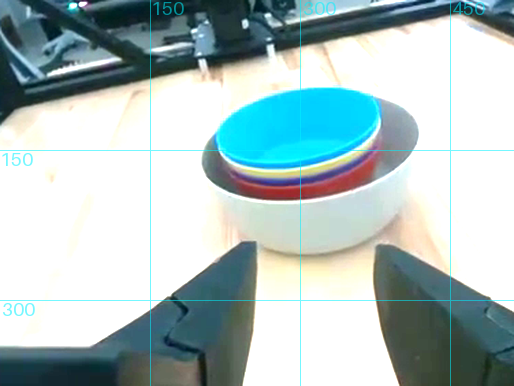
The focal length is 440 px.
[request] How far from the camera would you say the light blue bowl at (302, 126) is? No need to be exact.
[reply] 37 cm
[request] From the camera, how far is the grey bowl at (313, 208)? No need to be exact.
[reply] 26 cm
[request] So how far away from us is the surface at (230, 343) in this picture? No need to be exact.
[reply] 7 cm
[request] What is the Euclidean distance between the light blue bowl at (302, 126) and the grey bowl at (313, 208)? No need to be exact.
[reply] 13 cm
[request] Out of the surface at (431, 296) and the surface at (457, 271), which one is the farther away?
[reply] the surface at (457, 271)
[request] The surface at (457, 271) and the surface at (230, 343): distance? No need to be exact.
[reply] 23 cm
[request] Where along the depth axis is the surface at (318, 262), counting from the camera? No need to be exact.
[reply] 30 cm
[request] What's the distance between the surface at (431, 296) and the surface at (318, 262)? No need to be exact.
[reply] 23 cm
